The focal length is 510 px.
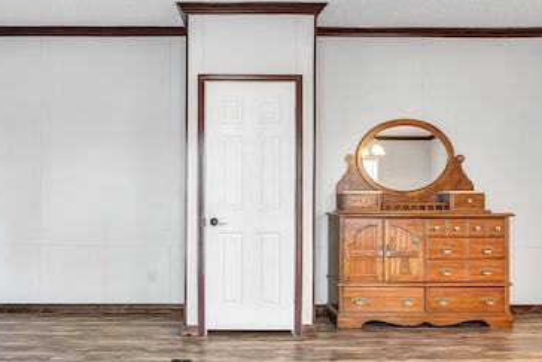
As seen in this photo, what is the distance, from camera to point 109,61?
4993 millimetres

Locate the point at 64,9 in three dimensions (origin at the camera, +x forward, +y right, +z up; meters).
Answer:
(4.44, -1.84, 1.52)

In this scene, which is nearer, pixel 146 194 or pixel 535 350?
pixel 535 350

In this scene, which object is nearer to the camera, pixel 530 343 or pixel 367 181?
pixel 530 343

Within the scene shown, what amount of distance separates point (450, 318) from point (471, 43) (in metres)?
2.69

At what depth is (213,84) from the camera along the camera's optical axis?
169 inches

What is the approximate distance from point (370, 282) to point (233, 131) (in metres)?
1.77

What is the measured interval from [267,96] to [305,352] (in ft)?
6.85

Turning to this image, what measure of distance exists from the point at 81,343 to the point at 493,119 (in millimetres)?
4368

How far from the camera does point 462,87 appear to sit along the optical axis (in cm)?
521

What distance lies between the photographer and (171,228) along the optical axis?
4.98 metres

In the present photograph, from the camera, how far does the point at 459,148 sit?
5.20 metres

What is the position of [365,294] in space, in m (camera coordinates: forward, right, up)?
(4.48, 0.82, -0.99)

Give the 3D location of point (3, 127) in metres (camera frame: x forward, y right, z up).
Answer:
(4.91, -2.65, 0.53)

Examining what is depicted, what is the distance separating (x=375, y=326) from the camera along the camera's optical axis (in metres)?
4.56

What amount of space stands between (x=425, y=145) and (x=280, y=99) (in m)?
1.71

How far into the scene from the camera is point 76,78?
4.97 m

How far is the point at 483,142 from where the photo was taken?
205 inches

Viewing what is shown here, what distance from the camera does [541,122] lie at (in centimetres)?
526

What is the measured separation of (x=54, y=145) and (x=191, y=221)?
68.9 inches

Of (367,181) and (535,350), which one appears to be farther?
(367,181)
